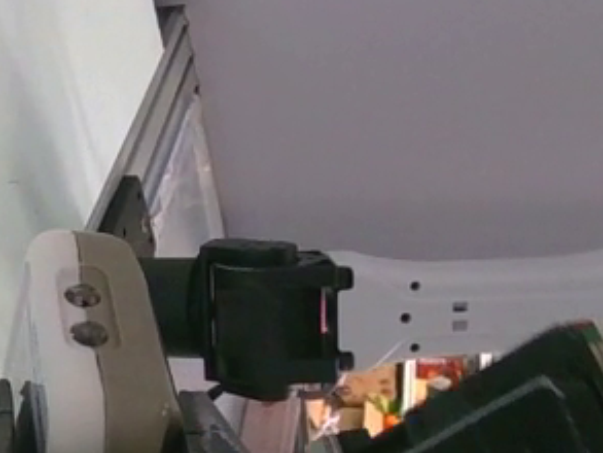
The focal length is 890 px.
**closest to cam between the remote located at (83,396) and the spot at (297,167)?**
The remote located at (83,396)

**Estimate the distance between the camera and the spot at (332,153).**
82.9 centimeters

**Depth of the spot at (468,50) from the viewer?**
75.6 centimeters

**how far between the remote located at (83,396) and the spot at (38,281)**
2.3 centimeters

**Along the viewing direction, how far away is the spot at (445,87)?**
77.9 centimeters

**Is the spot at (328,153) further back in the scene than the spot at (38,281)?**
Yes

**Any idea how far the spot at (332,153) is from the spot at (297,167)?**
3.6 centimeters

